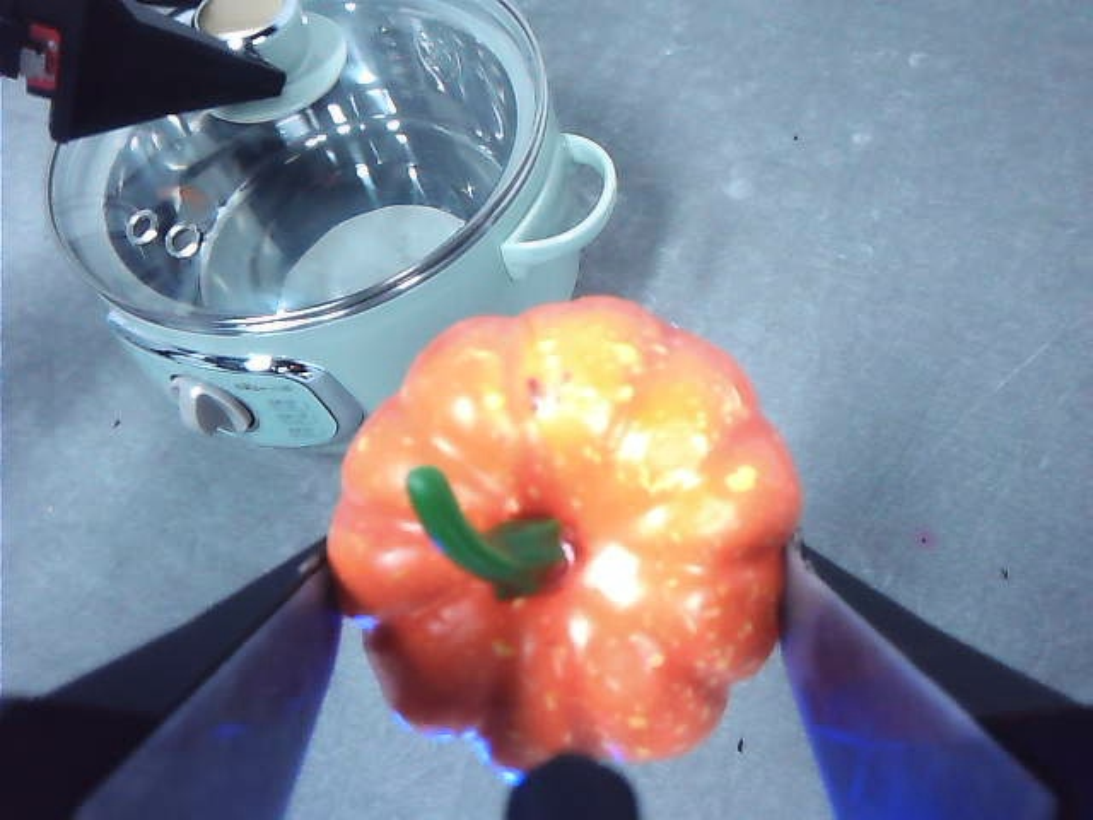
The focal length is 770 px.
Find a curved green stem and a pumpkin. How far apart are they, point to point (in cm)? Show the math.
Curved green stem: at (470, 533), depth ≈ 9.9 cm
Pumpkin: at (571, 530), depth ≈ 10.9 cm
Gap in the image plane ≈ 1.3 cm
Depth gap = 10.9 - 9.9 = 1.0 cm
Distance = √(gap in the image plane² + depth gap²) = √(1.3² + 1.0²) = 1.6 cm
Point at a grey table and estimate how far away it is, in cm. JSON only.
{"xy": [887, 222], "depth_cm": 47.2}
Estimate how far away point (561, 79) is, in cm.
57.1
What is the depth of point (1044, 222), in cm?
45.8
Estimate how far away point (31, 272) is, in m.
0.54
